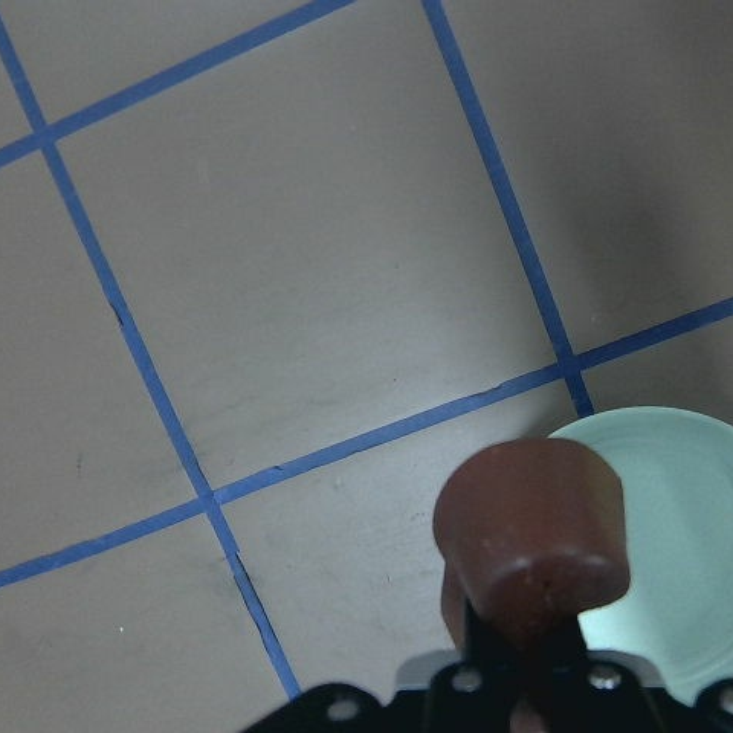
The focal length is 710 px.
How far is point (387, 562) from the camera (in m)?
0.443
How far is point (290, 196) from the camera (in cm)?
41.2
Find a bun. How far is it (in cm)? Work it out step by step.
Location: (533, 527)
Edges: (519, 438), (541, 634)
Size in pixels = sqrt((541 - 519)**2 + (634 - 438)**2) = 197 px
Physical size ~ 4.2 cm
Distance = focal length * physical size / size in pixels = 710 * 4.2 / 197 = 15.1 cm
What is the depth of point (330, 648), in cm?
45.6
